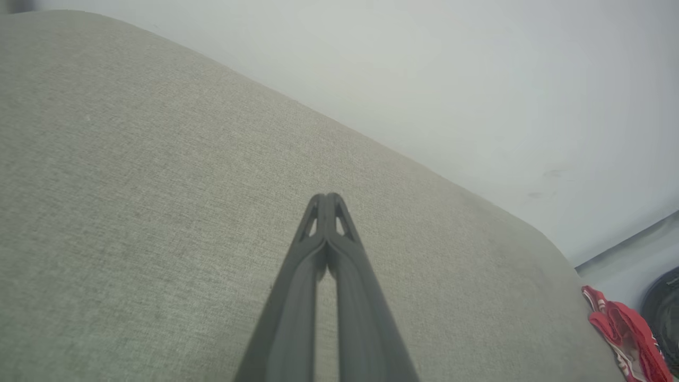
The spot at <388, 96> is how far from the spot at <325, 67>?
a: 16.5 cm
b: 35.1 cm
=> a
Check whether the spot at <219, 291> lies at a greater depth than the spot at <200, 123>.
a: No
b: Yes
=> a
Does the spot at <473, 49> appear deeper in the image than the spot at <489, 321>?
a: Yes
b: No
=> a
